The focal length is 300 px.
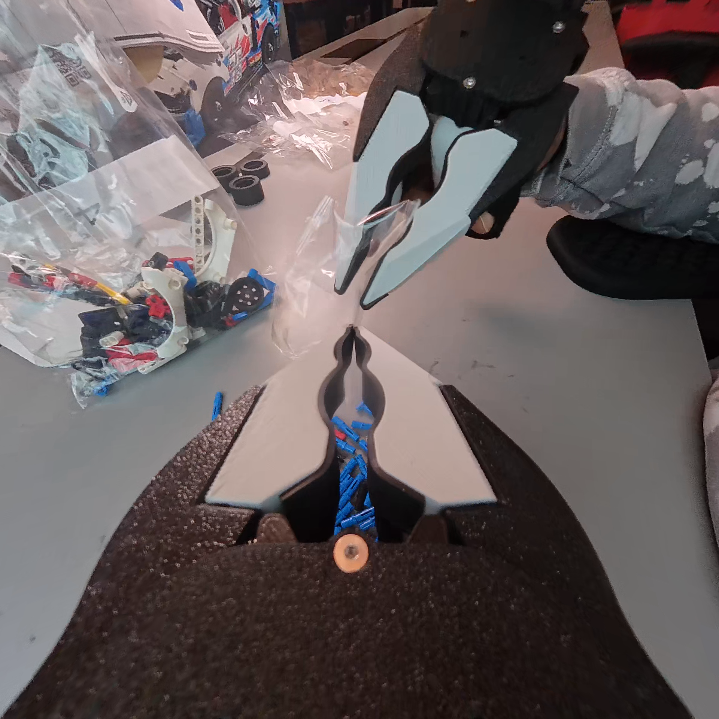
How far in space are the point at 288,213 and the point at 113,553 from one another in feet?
1.38

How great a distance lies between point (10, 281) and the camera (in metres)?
0.18

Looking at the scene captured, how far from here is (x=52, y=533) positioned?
0.19m

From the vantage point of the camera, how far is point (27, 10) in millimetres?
172

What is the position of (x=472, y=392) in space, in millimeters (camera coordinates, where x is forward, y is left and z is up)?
(229, -86, -25)

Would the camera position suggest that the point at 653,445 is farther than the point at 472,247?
No

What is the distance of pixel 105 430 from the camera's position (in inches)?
9.04

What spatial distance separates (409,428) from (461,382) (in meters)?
0.17

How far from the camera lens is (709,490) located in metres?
0.17

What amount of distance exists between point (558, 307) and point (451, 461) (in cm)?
26.6

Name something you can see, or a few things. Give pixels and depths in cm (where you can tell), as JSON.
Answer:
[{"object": "small clear plastic bag", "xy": [307, 303]}, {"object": "model-car box", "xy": [233, 50], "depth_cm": 48.8}, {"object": "grey table", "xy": [545, 389], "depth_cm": 22.7}]

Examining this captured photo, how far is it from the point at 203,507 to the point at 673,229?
0.40 metres

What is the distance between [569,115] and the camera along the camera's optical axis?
21.0 centimetres

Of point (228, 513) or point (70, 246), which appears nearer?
point (228, 513)

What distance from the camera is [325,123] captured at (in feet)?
1.65

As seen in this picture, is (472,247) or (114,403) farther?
(472,247)

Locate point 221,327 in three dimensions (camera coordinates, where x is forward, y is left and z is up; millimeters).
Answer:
(279, 128, 29)

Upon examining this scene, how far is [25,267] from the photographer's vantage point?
18.9cm
